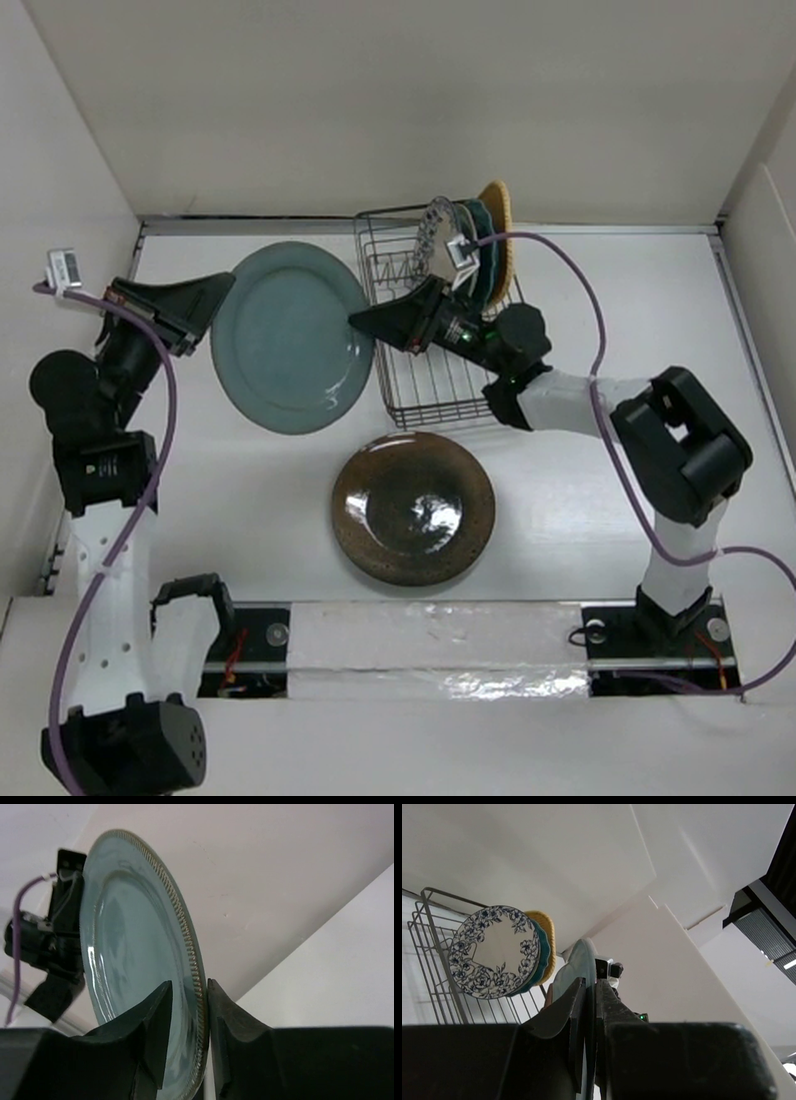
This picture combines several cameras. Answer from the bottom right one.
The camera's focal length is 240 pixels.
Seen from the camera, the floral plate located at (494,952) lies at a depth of 21.3 inches.
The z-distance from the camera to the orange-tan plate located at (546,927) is 23.9 inches.
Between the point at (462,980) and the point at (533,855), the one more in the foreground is the point at (462,980).
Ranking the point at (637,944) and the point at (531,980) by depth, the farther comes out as the point at (637,944).
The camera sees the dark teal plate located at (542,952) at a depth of 22.1 inches.
